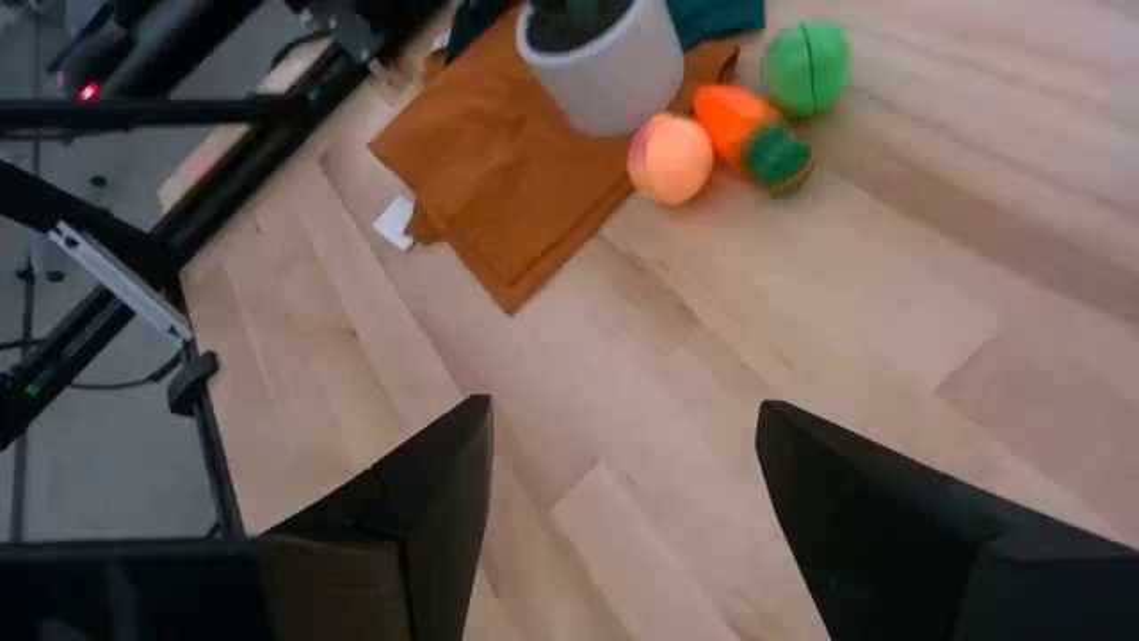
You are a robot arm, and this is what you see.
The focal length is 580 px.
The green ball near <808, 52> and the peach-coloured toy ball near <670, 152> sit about 9 centimeters from each other.
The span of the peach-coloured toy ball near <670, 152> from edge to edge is 5 centimeters.
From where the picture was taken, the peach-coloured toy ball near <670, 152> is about 33 centimeters away.
